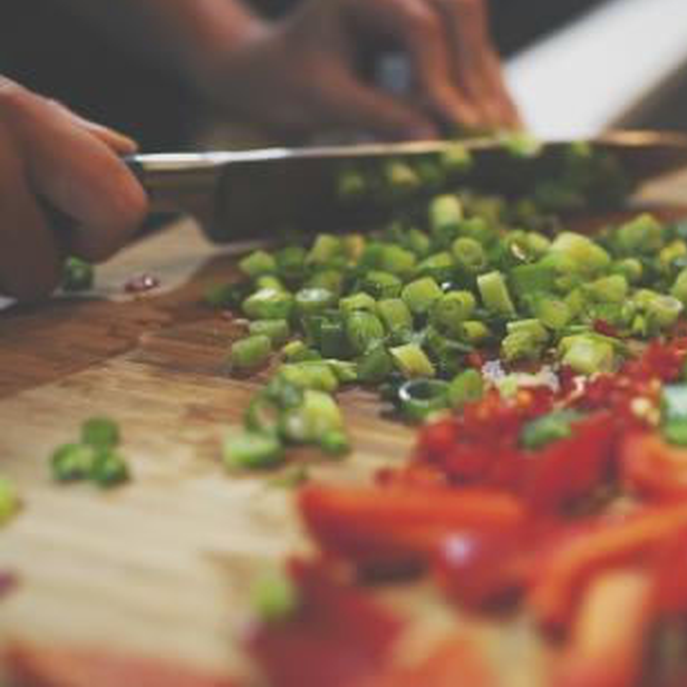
| camera-nearest of the sliced red bell pepper seen at (400, 520) and the knife | The sliced red bell pepper |
| closest between the surface at (337, 74) and the pile of chopped scallion seen at (458, 300) | The pile of chopped scallion seen at (458, 300) |
| sensor-to-surface at (92, 311) distance | 58 cm |
| direct distance the pile of chopped scallion seen at (458, 300)–the sliced red bell pepper seen at (400, 520) | 12 cm |
| measured distance the surface at (199, 65) to the knife seen at (315, 179) | 15 cm |
| camera depth of the surface at (647, 418) | 48 cm |
